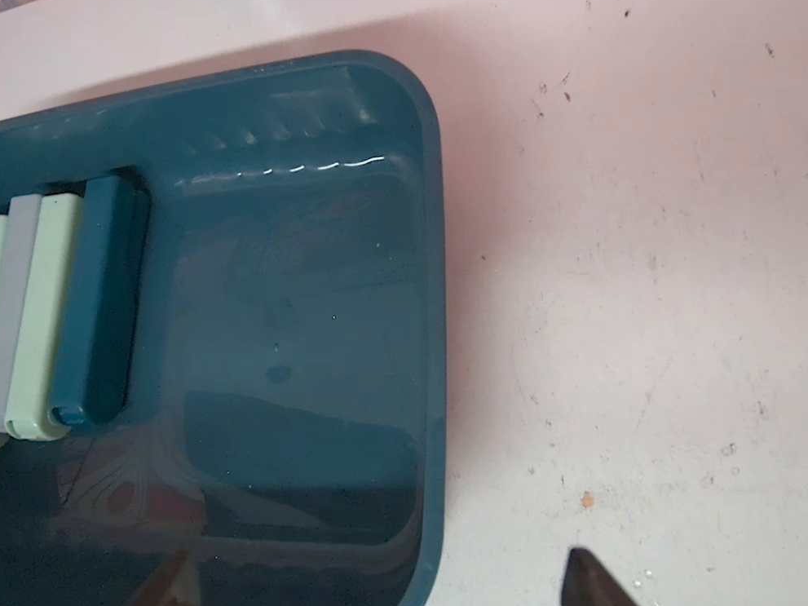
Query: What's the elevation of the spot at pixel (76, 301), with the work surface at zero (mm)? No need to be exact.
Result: 30 millimeters
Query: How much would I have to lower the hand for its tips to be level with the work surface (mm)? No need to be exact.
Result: 182 millimeters
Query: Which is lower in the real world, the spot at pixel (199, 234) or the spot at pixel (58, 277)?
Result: The spot at pixel (199, 234)
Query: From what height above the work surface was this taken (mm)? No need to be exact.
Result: 283 millimeters
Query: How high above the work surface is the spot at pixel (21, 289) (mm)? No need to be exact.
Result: 29 millimeters
